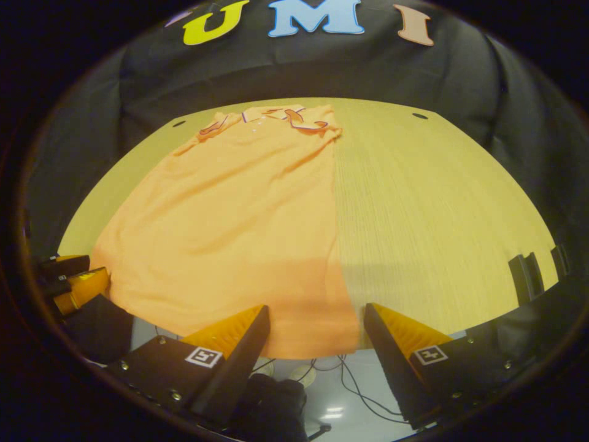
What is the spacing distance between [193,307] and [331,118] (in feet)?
1.254

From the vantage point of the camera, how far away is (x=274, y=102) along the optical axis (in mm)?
458

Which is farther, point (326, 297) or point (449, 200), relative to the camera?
point (449, 200)

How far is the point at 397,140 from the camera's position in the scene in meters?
0.270

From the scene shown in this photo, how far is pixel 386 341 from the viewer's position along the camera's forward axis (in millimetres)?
81

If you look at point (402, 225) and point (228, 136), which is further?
point (228, 136)

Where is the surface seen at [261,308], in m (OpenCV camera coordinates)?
(-0.024, 0.069, 0.124)

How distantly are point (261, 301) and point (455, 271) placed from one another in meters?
0.168

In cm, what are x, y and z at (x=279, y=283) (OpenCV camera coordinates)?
(-1.2, 5.3, 14.1)

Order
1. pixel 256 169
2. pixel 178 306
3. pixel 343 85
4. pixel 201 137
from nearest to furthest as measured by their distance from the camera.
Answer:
1. pixel 178 306
2. pixel 256 169
3. pixel 201 137
4. pixel 343 85

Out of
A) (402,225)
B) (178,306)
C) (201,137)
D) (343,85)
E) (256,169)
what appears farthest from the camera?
(343,85)

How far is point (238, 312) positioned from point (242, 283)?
0.026m

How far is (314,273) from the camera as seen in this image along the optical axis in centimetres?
14.3

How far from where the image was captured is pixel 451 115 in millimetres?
439

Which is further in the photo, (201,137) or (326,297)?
(201,137)

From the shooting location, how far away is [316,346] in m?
0.110

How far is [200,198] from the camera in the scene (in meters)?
0.206

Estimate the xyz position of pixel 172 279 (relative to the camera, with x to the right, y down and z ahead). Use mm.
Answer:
(-113, 58, 146)

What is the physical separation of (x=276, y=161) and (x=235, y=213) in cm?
9.5

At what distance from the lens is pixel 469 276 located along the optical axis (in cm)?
11.9

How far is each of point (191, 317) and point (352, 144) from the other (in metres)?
0.306

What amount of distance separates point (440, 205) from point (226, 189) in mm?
242

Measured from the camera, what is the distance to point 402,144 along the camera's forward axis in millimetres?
261
